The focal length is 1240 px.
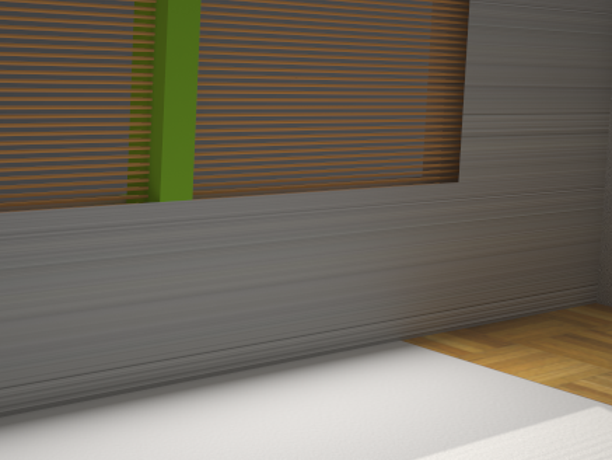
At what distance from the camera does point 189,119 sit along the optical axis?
4.45 metres

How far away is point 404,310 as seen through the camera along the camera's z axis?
17.4 ft

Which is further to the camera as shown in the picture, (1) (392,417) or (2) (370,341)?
(2) (370,341)

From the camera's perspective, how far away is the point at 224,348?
471 cm

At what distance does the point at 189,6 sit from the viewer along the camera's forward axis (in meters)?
4.37

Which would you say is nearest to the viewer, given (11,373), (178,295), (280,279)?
(11,373)

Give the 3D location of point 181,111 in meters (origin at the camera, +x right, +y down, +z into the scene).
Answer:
(-0.44, -0.42, 4.42)

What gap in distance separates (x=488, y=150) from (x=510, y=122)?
0.62 ft

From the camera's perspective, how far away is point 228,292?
469cm

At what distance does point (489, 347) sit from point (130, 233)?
1707 mm

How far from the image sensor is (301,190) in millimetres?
5130

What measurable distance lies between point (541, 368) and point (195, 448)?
1.64 m

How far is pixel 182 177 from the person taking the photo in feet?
14.7

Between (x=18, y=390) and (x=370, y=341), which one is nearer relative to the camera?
(x=18, y=390)

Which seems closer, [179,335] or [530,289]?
[179,335]

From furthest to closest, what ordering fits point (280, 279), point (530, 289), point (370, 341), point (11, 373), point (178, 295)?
1. point (530, 289)
2. point (370, 341)
3. point (280, 279)
4. point (178, 295)
5. point (11, 373)

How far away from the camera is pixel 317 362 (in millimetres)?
4934

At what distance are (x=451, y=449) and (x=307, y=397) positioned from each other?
0.69 meters

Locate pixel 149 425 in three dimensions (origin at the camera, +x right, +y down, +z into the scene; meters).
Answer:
(-0.50, 0.62, 4.13)

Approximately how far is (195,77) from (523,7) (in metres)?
1.80

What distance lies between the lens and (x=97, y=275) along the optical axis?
4.31 m

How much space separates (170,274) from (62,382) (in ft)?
1.71

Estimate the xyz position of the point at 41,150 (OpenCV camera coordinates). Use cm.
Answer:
(-86, -26, 419)
